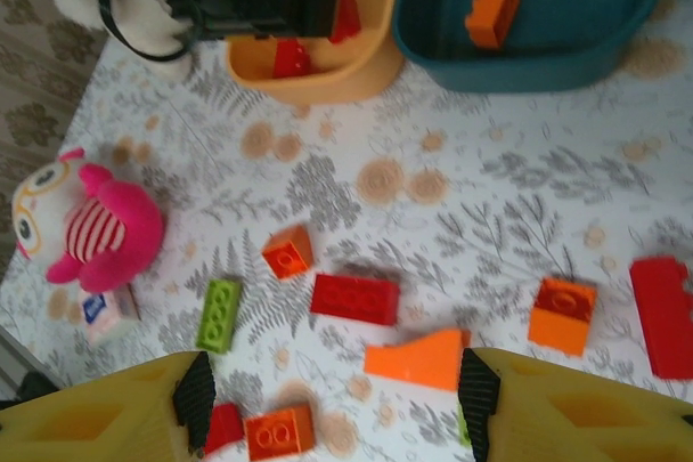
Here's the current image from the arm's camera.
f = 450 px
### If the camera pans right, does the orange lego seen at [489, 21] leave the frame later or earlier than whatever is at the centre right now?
Later.

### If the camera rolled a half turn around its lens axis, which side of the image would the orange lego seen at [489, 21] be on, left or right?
Left.

